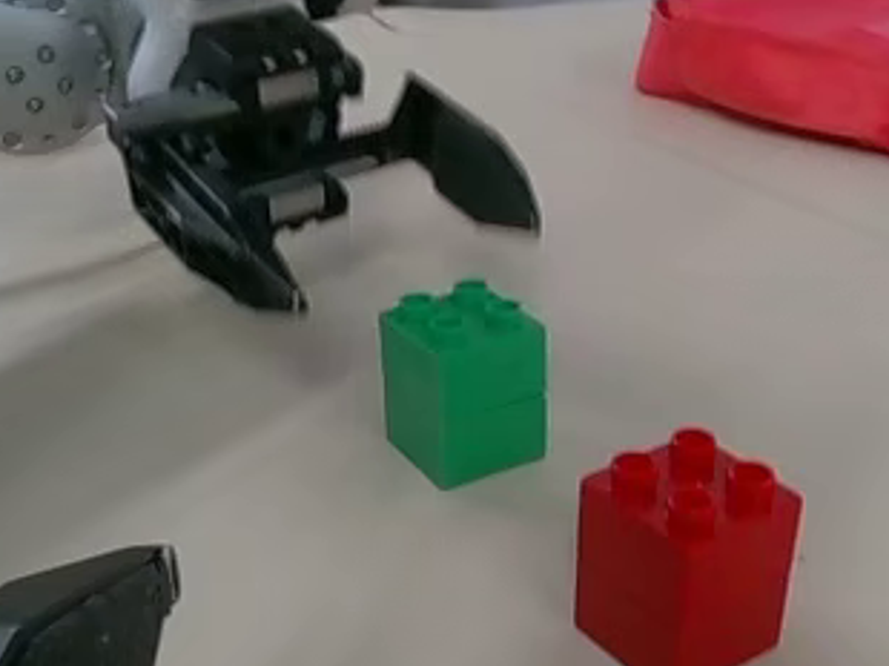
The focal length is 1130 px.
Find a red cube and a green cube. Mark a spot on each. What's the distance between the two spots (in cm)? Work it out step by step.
Red cube: at (686, 546), depth ≈ 20.2 cm
Green cube: at (463, 354), depth ≈ 27.0 cm
Difference across the image ≈ 6.0 cm
Depth difference = 27.0 − 20.2 = 6.8 cm
Distance = √(difference across the image² + depth difference²) = √(6.0² + 6.8²) = 9.1 cm
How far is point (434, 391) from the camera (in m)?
0.275
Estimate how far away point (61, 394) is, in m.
0.323
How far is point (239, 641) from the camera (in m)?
0.234
